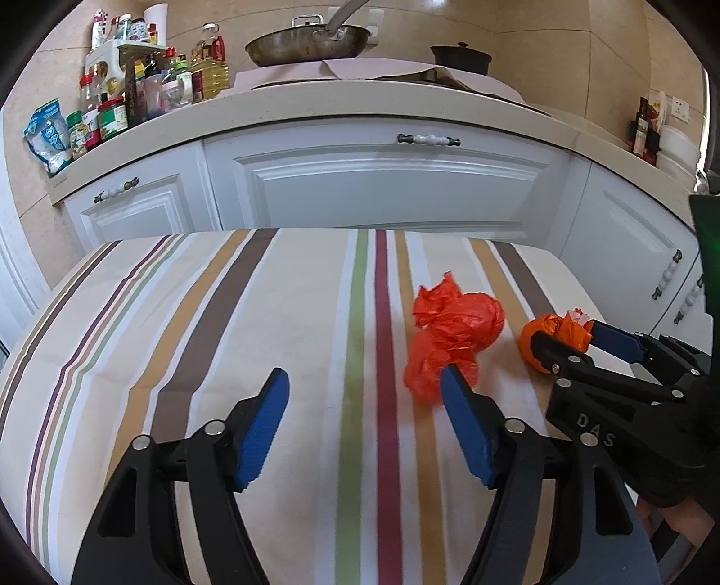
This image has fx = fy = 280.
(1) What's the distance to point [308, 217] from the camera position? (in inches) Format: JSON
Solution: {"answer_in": 19.4}
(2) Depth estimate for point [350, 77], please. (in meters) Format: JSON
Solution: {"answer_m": 0.354}
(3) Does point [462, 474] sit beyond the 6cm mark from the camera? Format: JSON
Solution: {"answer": true}
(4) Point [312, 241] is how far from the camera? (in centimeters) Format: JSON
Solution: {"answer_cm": 29.1}
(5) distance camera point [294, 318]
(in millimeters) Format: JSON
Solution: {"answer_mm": 205}
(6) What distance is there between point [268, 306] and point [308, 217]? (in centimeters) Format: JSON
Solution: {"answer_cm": 32.2}
